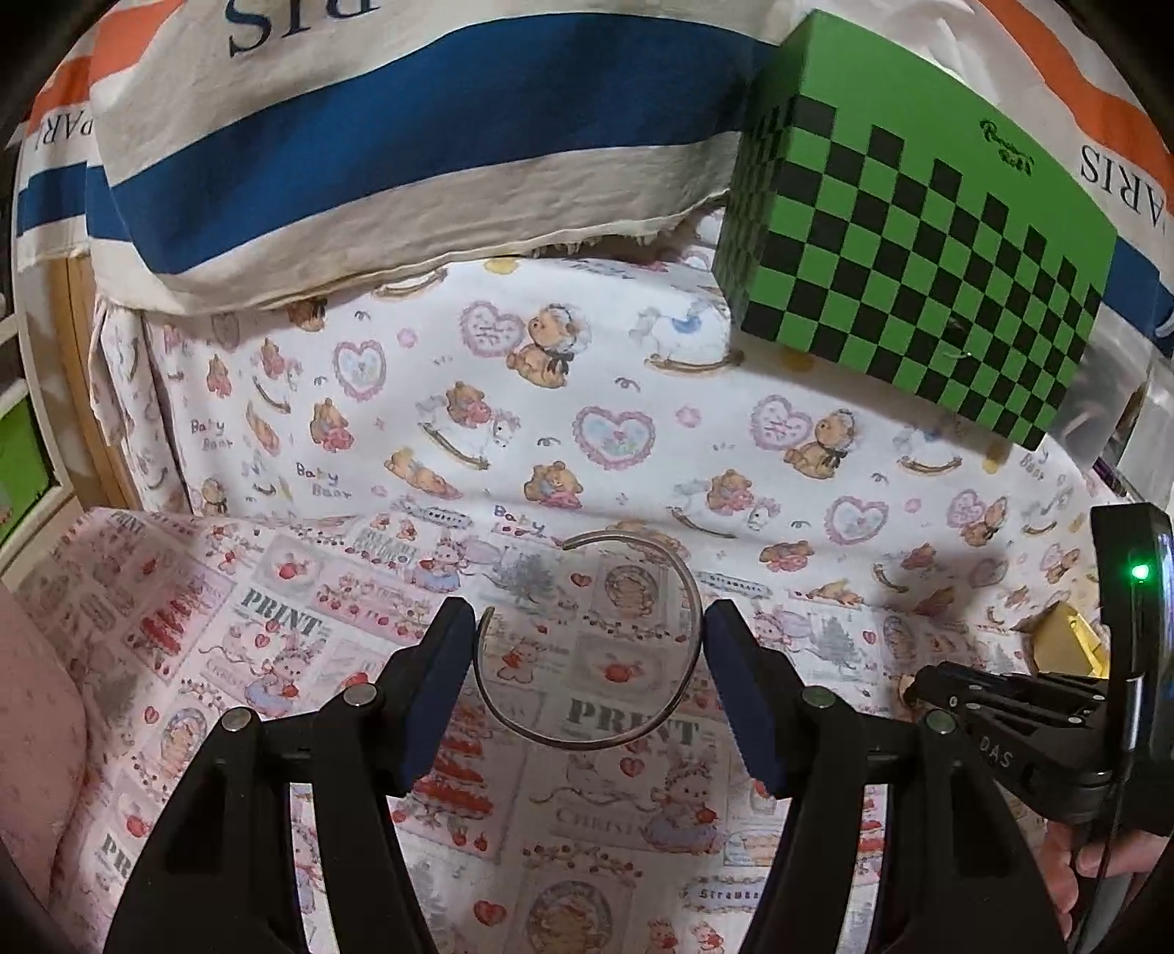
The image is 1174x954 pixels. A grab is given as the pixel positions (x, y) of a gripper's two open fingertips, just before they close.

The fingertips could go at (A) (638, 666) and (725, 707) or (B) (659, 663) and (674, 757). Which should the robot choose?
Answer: A

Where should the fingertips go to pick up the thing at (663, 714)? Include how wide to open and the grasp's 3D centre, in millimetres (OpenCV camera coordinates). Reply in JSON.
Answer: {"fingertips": [[618, 685], [715, 729]], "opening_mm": 45, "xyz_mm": [34, 89, 167]}

